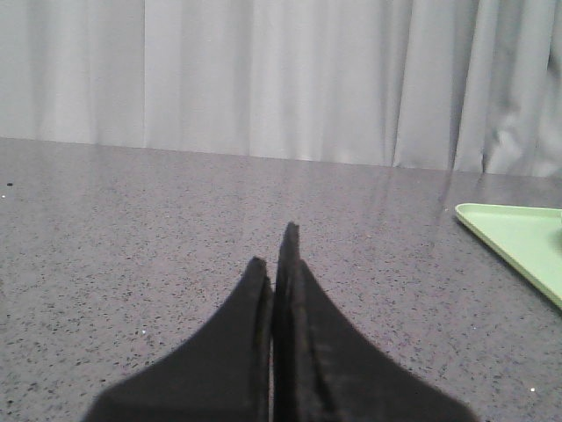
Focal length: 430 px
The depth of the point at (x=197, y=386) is 0.061 m.
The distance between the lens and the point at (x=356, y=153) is 0.770 m.
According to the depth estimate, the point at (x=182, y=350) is 0.073 m from the camera.
